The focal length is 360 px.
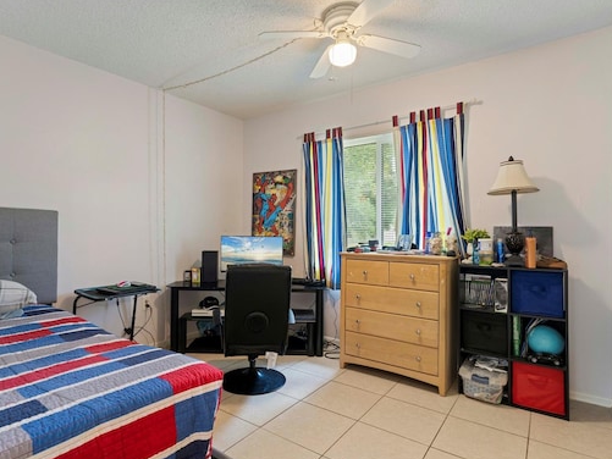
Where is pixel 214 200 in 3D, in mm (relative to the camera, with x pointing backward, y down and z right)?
(-4078, -333, -1069)

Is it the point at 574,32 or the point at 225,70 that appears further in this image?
the point at 225,70

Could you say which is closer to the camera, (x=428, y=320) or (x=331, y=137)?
(x=428, y=320)

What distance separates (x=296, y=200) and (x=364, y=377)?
76.2 inches

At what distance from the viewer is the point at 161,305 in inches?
138

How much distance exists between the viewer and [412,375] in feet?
9.12

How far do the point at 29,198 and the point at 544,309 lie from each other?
3.69 meters

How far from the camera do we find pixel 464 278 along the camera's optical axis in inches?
108

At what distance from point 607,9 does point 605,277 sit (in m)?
1.69

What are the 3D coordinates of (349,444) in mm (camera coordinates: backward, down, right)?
(-2018, 1204, 241)

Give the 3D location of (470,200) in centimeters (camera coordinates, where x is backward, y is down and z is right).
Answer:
(-298, -23, 133)

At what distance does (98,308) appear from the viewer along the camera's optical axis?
295 cm

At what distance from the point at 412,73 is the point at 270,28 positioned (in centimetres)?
139

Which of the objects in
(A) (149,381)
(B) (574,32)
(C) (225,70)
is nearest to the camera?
(A) (149,381)

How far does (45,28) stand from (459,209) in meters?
3.32

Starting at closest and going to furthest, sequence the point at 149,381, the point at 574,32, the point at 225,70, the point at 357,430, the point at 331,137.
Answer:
1. the point at 149,381
2. the point at 357,430
3. the point at 574,32
4. the point at 225,70
5. the point at 331,137

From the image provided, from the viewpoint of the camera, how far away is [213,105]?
391 cm

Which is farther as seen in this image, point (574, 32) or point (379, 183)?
point (379, 183)

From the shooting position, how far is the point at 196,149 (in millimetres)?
3840

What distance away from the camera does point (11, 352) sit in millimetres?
1473

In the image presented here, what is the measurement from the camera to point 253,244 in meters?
3.69

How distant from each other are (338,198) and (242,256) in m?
1.16

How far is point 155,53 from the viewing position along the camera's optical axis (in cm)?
272
